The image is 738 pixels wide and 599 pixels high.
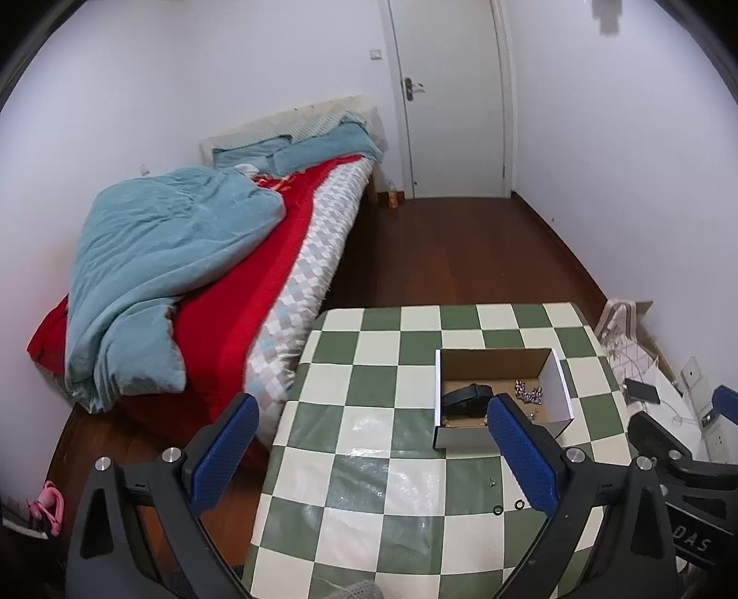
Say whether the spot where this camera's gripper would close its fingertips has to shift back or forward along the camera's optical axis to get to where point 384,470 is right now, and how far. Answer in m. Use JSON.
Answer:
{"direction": "forward", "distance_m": 0.195}

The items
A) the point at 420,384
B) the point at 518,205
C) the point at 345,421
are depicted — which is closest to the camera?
the point at 345,421

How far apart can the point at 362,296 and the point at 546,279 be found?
0.942m

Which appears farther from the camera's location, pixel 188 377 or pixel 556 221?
pixel 556 221

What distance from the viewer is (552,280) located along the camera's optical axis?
1.239 m

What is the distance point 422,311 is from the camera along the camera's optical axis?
21.33 inches

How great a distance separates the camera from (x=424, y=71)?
1.483m

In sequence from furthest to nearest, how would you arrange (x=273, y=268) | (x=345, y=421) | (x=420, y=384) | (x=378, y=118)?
1. (x=378, y=118)
2. (x=273, y=268)
3. (x=420, y=384)
4. (x=345, y=421)

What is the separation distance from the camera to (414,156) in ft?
6.509

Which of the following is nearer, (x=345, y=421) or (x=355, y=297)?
(x=345, y=421)

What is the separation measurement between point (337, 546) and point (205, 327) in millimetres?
457

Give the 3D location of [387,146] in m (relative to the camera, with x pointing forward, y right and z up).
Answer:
(1.943, 0.128, 1.297)

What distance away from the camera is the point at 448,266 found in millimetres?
1417

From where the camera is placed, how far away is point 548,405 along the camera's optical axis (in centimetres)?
33.8

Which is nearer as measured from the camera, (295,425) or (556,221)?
(295,425)

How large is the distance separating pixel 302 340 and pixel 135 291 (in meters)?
0.394

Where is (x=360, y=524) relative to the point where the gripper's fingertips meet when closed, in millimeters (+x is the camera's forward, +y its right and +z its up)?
(142, -12, -221)

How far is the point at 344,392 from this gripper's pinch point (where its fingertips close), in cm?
31.3

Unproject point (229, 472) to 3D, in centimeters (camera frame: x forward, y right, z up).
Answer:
(7.5, -4.7, -5.3)

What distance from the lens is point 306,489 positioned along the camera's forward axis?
0.313 meters

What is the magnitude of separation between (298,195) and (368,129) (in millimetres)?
1139

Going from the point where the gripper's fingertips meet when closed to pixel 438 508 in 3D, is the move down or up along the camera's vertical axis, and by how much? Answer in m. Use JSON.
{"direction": "down", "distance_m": 0.202}

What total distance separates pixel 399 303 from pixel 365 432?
905 millimetres

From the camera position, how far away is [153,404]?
51.9 centimetres

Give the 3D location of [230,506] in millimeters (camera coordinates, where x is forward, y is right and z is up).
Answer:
(634, -427, -590)

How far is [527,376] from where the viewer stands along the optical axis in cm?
38.8

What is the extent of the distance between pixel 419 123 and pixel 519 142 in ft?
2.601
